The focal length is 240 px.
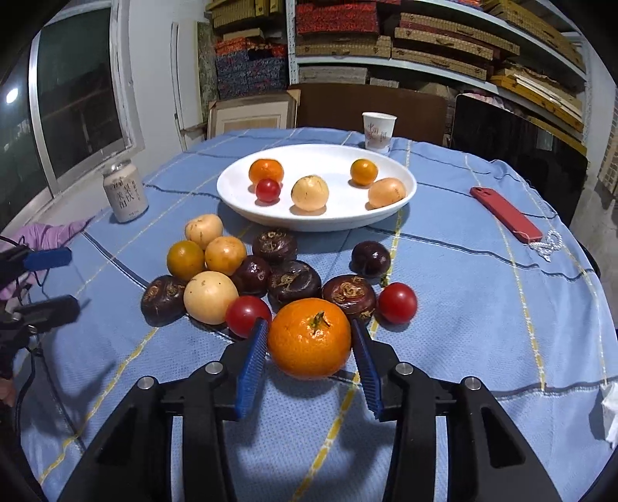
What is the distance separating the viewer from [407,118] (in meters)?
1.023

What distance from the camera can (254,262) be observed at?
0.185m

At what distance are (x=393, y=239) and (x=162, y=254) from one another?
0.844ft

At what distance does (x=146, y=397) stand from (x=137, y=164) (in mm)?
1482

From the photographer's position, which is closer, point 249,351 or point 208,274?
point 249,351

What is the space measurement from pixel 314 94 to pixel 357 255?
1.310 m

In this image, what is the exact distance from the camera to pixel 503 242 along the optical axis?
236 mm

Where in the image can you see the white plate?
(232,193)

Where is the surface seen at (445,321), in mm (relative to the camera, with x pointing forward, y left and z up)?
(163, -107, -46)

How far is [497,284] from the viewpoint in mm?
187

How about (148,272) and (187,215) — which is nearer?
(148,272)

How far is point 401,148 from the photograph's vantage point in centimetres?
47.9

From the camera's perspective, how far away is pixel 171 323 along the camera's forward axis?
0.169 m

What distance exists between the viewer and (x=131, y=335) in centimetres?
15.6

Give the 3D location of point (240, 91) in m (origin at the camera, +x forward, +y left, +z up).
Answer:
(1.263, 0.477, 1.178)

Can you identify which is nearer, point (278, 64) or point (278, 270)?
point (278, 270)

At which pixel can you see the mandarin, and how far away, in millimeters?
(309, 338), 107 millimeters

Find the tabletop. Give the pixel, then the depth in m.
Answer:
(482, 308), 0.168 m

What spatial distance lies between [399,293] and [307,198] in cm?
14.2

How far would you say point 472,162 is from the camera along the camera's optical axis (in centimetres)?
46.0
